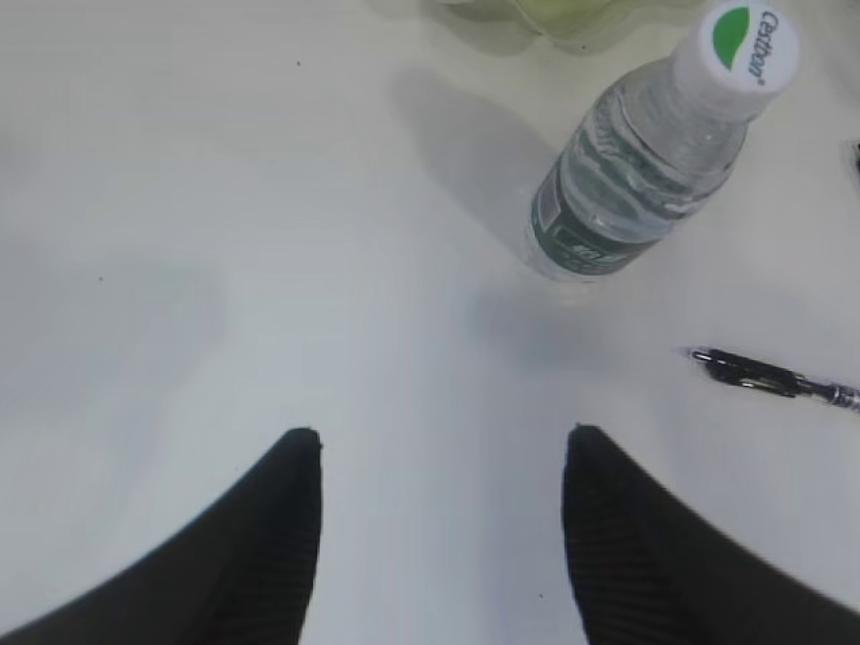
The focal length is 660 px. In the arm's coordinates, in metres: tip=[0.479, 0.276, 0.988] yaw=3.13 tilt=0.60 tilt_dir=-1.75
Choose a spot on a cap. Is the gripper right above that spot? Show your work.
Cap: pixel (735, 61)
Going straight down, the gripper lands at: (388, 458)
Gap right in the image ≈ 0.087 m
Gap up in the image ≈ 0.112 m
Image right, in the arm's axes = (cos(yaw), sin(yaw)) = (cos(3.13), sin(3.13)) = (-1.000, 0.012)
Image up, in the arm's axes = (-sin(yaw), cos(yaw)) = (-0.012, -1.000)
Move = gap right * image right + gap up * image up = 0.087 * (-1.000, 0.012) + 0.112 * (-0.012, -1.000) = (-0.088, -0.111) m
Target = tip + move = (0.479, 0.276) + (-0.088, -0.111) = (0.391, 0.165) m
Length of the move = sqrt((-0.088)^2 + (-0.111)^2) = 0.142 m
Lined up (within 0.02 m)? 0.142 >= 0.02, so no
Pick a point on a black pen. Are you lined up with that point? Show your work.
Black pen: pixel (727, 368)
Going straight down, the gripper lands at: (388, 458)
Gap right in the image ≈ 0.174 m
Gap up in the image ≈ 0.047 m
Image right, in the arm's axes = (cos(yaw), sin(yaw)) = (cos(3.13), sin(3.13)) = (-1.000, 0.012)
Image up, in the arm's axes = (-sin(yaw), cos(yaw)) = (-0.012, -1.000)
Move = gap right * image right + gap up * image up = 0.174 * (-1.000, 0.012) + 0.047 * (-0.012, -1.000) = (-0.175, -0.045) m
Target = tip + move = (0.479, 0.276) + (-0.175, -0.045) = (0.304, 0.231) m
Length of the move = sqrt((-0.175)^2 + (-0.045)^2) = 0.181 m
Lined up (within 0.02 m)? 0.181 >= 0.02, so no
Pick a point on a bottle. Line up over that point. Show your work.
Bottle: pixel (659, 141)
Going straight down, the gripper lands at: (388, 458)
Gap right in the image ≈ 0.082 m
Gap up in the image ≈ 0.107 m
Image right, in the arm's axes = (cos(yaw), sin(yaw)) = (cos(3.13), sin(3.13)) = (-1.000, 0.012)
Image up, in the arm's axes = (-sin(yaw), cos(yaw)) = (-0.012, -1.000)
Move = gap right * image right + gap up * image up = 0.082 * (-1.000, 0.012) + 0.107 * (-0.012, -1.000) = (-0.083, -0.106) m
Target = tip + move = (0.479, 0.276) + (-0.083, -0.106) = (0.396, 0.170) m
Length of the move = sqrt((-0.083)^2 + (-0.106)^2) = 0.135 m
Already lined up (within 0.02 m)? 0.135 >= 0.02, so no
